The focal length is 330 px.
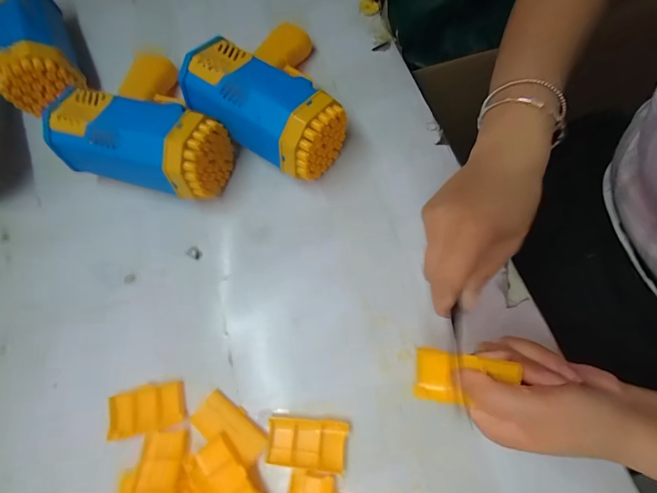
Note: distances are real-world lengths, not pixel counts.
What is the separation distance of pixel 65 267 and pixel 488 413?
37.9 centimetres

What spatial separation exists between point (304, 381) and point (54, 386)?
0.23 m

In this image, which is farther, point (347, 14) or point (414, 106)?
point (347, 14)

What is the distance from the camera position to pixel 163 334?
0.31 metres

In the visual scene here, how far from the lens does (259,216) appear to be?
1.098 ft

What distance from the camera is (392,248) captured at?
1.058 ft

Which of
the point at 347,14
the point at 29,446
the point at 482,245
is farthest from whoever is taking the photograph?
the point at 347,14

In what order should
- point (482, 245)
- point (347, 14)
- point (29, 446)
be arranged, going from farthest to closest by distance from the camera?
point (347, 14)
point (29, 446)
point (482, 245)

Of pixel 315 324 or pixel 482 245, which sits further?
pixel 315 324

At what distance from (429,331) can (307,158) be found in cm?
18.3

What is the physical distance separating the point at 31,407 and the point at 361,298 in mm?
305

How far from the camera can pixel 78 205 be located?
1.069 feet

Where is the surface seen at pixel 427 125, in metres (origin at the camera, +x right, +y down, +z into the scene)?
(0.104, -0.127, 0.351)

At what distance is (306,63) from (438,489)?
43.9cm

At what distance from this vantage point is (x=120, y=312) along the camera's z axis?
32.2 centimetres

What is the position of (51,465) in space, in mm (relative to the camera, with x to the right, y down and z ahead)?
(-232, 183, 280)

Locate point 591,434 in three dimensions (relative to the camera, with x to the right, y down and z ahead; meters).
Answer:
(0.146, 0.105, 0.186)

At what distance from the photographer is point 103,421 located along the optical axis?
0.977 feet

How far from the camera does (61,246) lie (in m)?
0.32

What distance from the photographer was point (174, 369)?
0.985 feet

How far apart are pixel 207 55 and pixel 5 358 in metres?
0.33

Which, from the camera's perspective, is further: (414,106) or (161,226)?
(414,106)

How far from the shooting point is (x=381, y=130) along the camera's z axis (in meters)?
0.36
